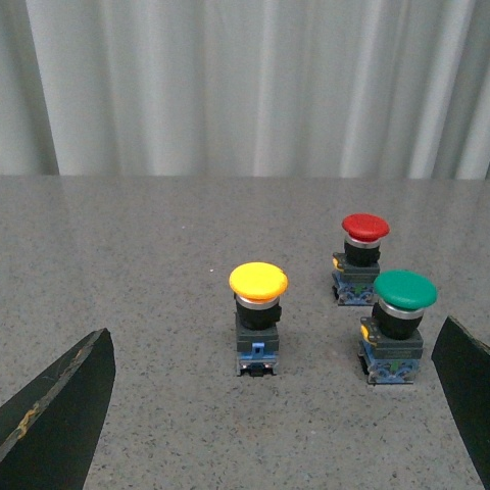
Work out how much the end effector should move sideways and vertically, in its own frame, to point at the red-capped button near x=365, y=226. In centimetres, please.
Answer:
The sideways and vertical offset from the gripper's axis to the red-capped button near x=365, y=226 is 10.5 cm to the right and 8.2 cm down.
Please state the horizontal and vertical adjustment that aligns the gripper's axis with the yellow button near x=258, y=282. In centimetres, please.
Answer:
Aligning the claw with the yellow button near x=258, y=282 in gripper coordinates takes 1.0 cm to the right and 8.3 cm down.
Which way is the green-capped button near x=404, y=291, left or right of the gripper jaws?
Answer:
With the gripper as reference, the green-capped button near x=404, y=291 sits to the right.
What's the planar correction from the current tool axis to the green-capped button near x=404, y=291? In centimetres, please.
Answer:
Aligning the claw with the green-capped button near x=404, y=291 in the gripper's own frame takes 10.3 cm to the right and 8.2 cm down.
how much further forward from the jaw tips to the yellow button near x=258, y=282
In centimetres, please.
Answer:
The fingertips would draw even with the yellow button near x=258, y=282 after a forward move of 14.6 cm.
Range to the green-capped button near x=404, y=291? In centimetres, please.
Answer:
The camera sees the green-capped button near x=404, y=291 at a depth of 25.9 cm.
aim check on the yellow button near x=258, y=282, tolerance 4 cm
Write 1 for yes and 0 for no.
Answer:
0
